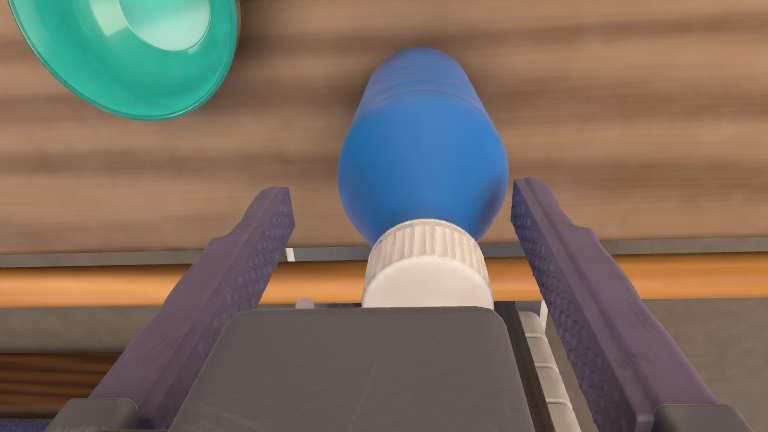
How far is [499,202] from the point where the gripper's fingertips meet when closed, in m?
0.039

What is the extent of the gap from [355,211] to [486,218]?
47mm

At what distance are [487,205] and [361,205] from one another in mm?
44

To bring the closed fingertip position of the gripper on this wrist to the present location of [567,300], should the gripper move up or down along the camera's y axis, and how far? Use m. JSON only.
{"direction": "down", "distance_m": 0.025}

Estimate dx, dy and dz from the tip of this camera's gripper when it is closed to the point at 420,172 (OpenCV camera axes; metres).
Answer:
(0.006, -0.009, -0.022)

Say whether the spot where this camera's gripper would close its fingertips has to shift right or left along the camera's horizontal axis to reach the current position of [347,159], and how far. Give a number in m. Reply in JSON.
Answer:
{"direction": "left", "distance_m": 0.020}

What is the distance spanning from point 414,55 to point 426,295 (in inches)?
7.20

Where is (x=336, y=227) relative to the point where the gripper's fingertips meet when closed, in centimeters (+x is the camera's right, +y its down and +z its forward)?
(-4.4, 1.4, 19.1)

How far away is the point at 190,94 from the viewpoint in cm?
28.0

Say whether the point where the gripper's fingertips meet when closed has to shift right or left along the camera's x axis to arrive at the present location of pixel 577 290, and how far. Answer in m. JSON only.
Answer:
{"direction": "right", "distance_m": 0.038}

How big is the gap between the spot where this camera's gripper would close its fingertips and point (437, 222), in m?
0.046

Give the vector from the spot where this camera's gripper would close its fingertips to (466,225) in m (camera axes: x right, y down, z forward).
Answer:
(0.020, 0.008, -0.028)

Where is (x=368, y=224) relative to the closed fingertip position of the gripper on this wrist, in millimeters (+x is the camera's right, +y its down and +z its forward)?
(-11, 8, -15)

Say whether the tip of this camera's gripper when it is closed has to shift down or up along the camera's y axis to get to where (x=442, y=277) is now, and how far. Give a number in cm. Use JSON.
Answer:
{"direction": "down", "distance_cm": 2.0}

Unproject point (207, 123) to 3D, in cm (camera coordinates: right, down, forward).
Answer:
(-12.7, -6.6, 32.5)

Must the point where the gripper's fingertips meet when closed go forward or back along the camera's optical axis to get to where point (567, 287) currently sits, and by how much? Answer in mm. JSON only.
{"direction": "back", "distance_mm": 63}

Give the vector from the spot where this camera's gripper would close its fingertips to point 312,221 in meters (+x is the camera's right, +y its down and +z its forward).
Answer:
(-0.062, 0.009, 0.190)

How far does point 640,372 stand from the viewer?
0.080 meters

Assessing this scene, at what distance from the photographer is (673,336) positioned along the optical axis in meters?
1.273

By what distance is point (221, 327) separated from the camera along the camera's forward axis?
10.8 cm
